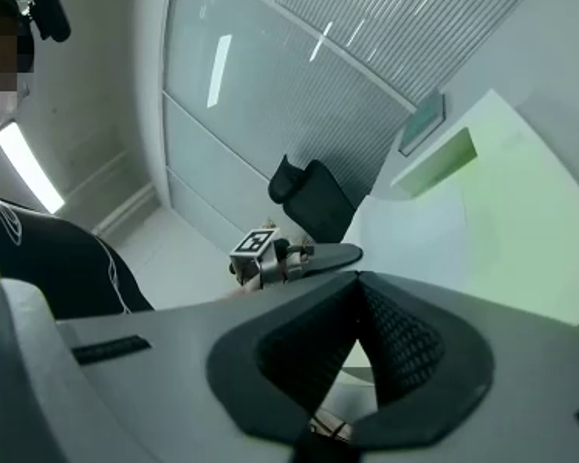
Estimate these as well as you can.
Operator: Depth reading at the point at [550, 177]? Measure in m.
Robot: 0.087 meters
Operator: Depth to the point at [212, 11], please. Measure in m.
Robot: 0.987 meters
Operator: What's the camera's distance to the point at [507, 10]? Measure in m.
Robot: 0.318 meters
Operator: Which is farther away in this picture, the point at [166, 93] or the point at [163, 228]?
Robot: the point at [163, 228]
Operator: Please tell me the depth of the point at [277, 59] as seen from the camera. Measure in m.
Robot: 1.004 meters
